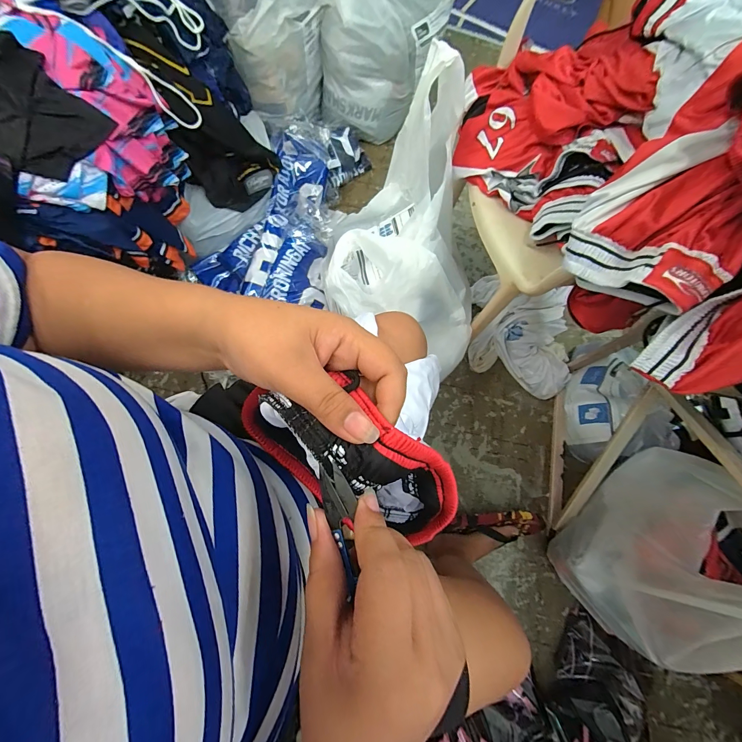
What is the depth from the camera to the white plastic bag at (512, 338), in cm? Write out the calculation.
Opposite edges: (547, 291), (547, 400)
Physical size across the view ~ 33.4 cm
Apparent size = 400 - 291 = 109 px
Focal length ~ 330 px
Depth = focal length * physical size / apparent size = 330 * 33.4 / 109 = 101.1 cm
